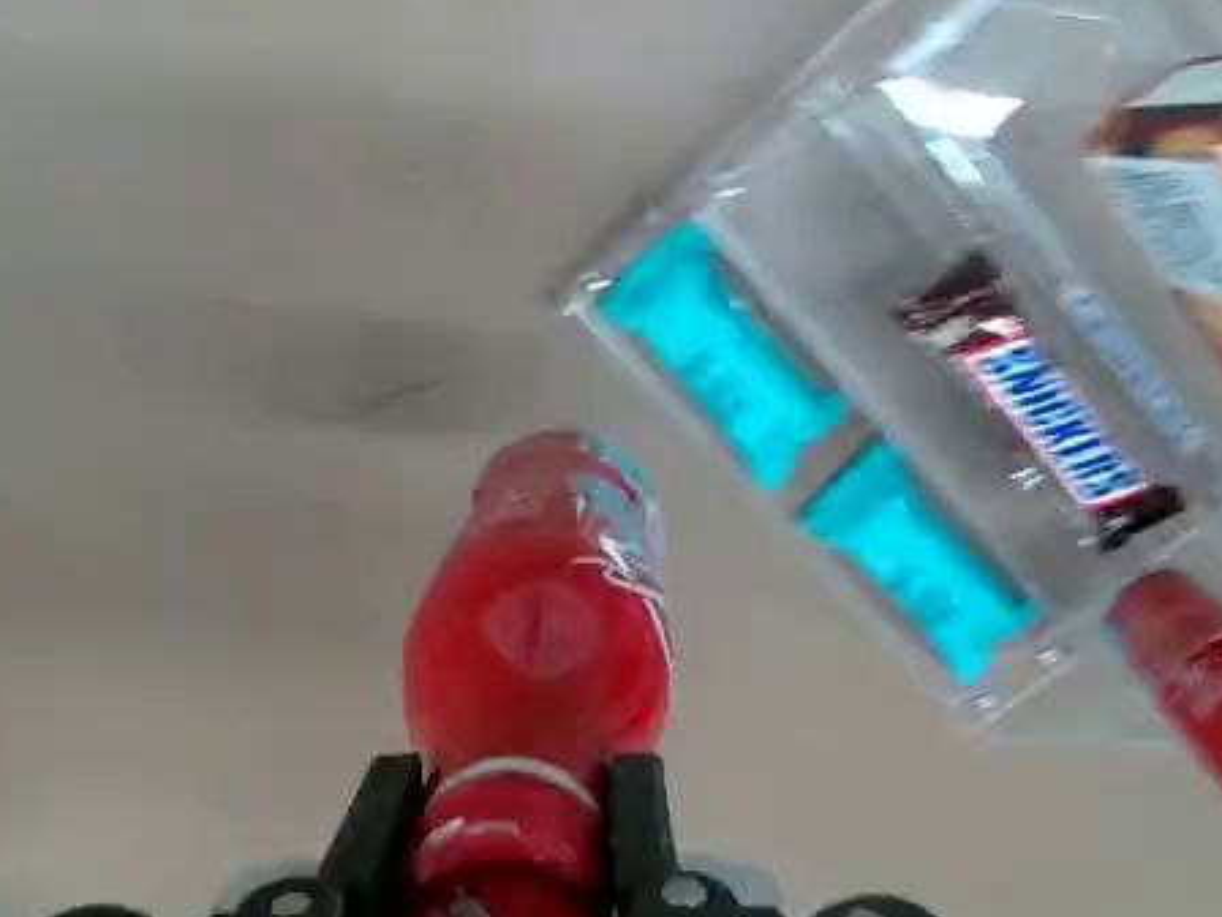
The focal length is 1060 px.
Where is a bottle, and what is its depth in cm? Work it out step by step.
Position in the image: (537, 662)
Opposite edges: (413, 733), (658, 738)
Span in the image = sqrt((658 - 413)^2 + (738 - 733)^2) = 245 px
True span: about 4.0 cm
Distance from the camera = focal length * true span / span in the image = 1060 * 4.0 / 245 = 17.3 cm
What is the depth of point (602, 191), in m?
0.486
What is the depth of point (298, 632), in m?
0.564
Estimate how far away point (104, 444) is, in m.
0.536
